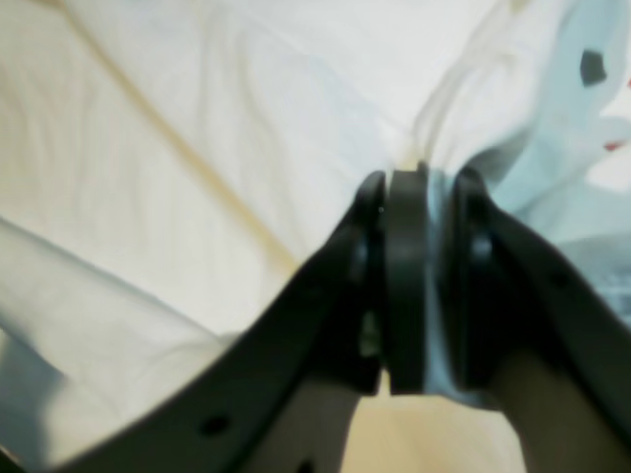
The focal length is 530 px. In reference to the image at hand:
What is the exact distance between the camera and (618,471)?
0.051 metres

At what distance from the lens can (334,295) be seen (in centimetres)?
8.1

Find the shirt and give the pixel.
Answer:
(106, 110)

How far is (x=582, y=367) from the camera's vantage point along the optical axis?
59 millimetres

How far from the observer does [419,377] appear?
9.4 cm

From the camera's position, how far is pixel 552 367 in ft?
0.220

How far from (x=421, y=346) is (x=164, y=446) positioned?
0.047 metres

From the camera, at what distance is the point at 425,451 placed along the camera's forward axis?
0.586ft

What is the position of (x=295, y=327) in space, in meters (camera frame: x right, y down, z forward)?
(-0.002, 0.013, 0.076)

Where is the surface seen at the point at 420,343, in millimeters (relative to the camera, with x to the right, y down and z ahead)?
(19, 19, 92)

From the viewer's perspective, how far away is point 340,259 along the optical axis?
0.290ft

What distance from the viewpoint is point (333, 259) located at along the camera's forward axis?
89 millimetres
